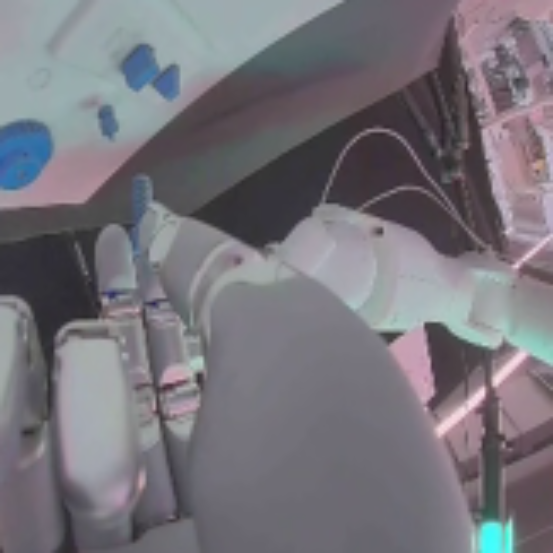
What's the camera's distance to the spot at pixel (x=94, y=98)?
about 19.9 centimeters
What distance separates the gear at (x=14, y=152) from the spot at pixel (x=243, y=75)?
about 22.7 centimeters
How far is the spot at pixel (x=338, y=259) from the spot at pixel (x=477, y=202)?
about 136.0 centimeters
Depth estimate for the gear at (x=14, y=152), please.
about 16.5 centimeters
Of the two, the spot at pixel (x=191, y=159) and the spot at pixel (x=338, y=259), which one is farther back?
the spot at pixel (x=191, y=159)
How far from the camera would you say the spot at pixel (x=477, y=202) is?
about 128.4 centimeters
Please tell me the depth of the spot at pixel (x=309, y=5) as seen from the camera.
about 23.7 centimeters
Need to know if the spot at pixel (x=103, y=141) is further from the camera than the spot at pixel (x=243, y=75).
no
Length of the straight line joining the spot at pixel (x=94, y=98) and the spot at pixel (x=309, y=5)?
about 18.9 centimeters
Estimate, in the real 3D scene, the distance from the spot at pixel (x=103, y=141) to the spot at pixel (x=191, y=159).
about 19.8 centimeters
